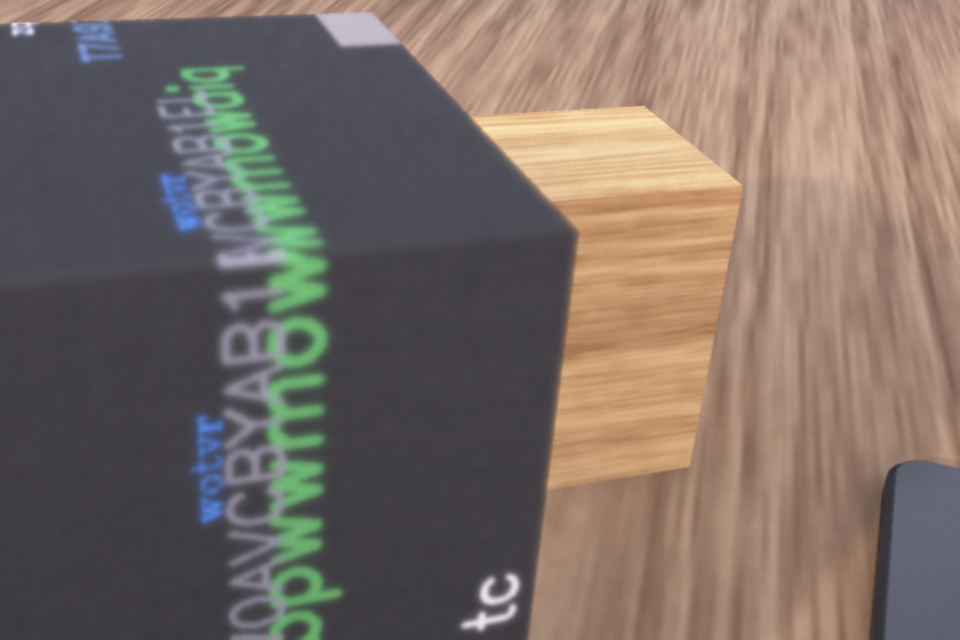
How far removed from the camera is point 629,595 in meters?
0.279

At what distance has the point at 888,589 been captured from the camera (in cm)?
27.4

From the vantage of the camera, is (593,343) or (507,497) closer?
(507,497)

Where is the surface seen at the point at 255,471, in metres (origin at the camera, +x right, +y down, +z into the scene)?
(-0.024, 0.016, 0.136)

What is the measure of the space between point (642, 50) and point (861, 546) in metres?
0.367

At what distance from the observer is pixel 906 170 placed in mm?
508

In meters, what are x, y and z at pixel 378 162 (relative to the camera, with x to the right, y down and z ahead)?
(-0.011, -0.018, 0.146)

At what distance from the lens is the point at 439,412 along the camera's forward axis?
5.55 inches

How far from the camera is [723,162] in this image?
501 mm

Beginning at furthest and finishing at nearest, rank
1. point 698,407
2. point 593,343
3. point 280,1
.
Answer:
point 280,1 → point 698,407 → point 593,343

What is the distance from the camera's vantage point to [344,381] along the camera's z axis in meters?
0.135

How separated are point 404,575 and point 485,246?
1.69 inches

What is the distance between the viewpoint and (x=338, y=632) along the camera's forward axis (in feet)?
0.498

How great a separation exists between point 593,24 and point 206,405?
550 mm

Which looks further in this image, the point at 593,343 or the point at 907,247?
the point at 907,247

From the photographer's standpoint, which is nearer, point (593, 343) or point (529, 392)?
point (529, 392)

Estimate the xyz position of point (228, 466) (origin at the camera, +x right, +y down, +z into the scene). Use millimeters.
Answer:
(-26, 15, 135)

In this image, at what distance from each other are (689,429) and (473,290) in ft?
0.626

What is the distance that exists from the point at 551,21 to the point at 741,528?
0.401 m

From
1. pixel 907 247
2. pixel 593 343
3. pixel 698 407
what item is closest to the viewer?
pixel 593 343

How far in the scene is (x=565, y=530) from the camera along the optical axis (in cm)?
29.7

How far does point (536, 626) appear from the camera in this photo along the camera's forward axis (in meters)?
0.268
